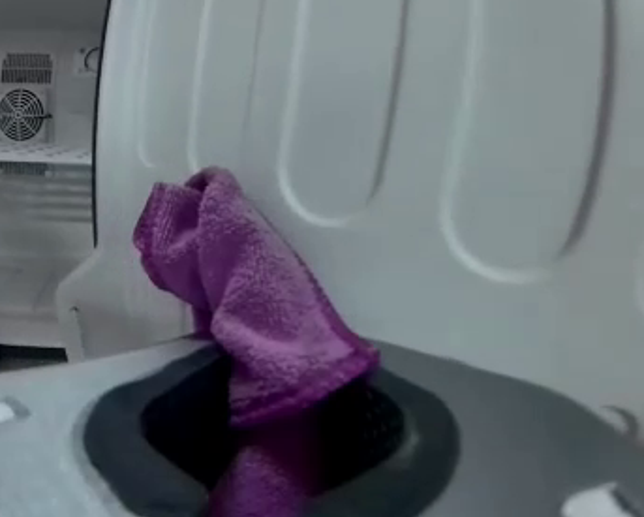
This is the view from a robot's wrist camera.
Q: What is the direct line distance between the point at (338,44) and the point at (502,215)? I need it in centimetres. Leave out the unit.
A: 7.1
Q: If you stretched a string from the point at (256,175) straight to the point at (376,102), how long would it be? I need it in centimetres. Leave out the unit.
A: 5.5
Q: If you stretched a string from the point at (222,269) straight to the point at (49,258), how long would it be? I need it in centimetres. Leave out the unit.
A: 48.8
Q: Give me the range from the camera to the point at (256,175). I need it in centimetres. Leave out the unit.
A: 10.8
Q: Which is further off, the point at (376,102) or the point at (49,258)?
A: point at (49,258)
